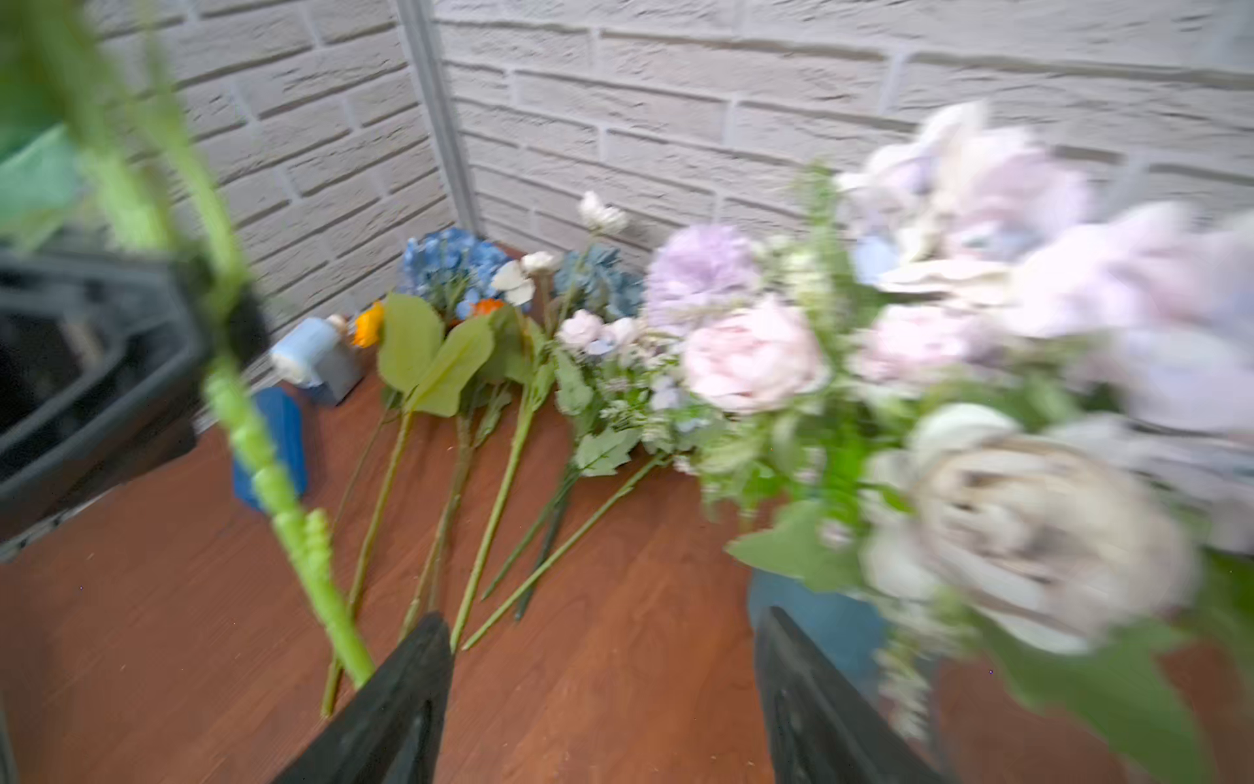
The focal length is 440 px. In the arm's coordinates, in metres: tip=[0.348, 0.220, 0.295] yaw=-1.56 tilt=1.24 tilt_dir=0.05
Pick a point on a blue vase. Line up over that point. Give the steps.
Blue vase: at (824, 621)
Where the gripper would land: (635, 773)
Error right in the image ≈ 0.122 m
Error up in the image ≈ 0.059 m
Image right, in the arm's axes = (cos(yaw), sin(yaw)) = (cos(-1.56), sin(-1.56)) = (0.011, -1.000)
Image up, in the arm's axes = (-sin(yaw), cos(yaw)) = (1.000, 0.011)
Move = error right * image right + error up * image up = 0.122 * (0.011, -1.000) + 0.059 * (1.000, 0.011) = (0.060, -0.121) m
Goal = tip + move = (0.348, 0.220) + (0.060, -0.121) = (0.408, 0.099) m
Length of the move = sqrt(0.060^2 + (-0.121)^2) = 0.135 m
Lined up already (within 0.02 m)? 0.135 >= 0.02, so no
